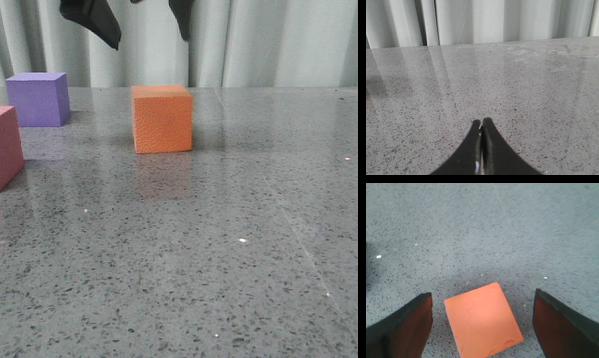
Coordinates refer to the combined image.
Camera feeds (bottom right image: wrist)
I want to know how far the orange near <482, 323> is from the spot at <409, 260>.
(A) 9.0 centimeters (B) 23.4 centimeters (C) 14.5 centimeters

C

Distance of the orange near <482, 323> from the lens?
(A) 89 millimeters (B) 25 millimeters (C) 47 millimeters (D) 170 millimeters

D

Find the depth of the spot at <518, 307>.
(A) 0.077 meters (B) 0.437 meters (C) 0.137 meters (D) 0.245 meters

D

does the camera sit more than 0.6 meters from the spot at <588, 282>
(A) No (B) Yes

A

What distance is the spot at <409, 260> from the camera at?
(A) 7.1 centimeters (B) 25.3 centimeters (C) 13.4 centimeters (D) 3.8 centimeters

B

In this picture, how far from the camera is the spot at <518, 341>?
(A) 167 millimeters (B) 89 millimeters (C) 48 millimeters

A

